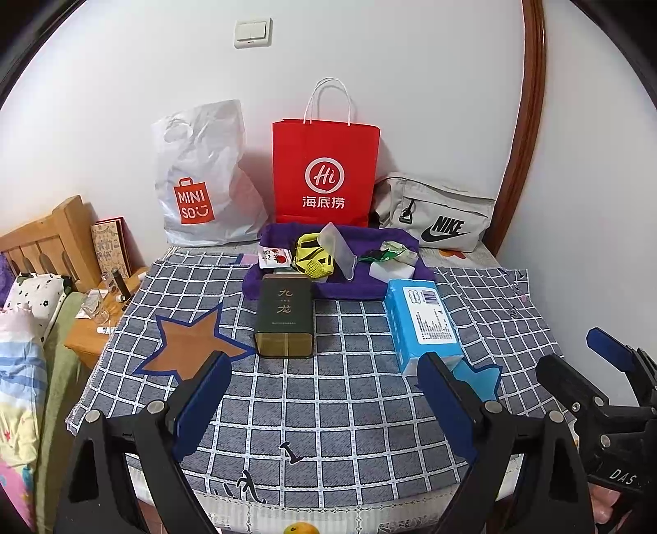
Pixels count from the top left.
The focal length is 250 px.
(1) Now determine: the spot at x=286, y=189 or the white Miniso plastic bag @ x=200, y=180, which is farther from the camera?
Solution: spot at x=286, y=189
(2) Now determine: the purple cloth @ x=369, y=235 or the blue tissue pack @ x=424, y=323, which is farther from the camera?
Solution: purple cloth
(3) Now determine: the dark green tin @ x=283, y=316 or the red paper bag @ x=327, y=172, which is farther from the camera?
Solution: red paper bag
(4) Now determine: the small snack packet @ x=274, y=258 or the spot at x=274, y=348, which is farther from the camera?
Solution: small snack packet @ x=274, y=258
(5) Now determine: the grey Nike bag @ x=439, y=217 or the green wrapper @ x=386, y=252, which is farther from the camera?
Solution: grey Nike bag
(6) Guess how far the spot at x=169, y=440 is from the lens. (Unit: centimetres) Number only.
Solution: 5.7
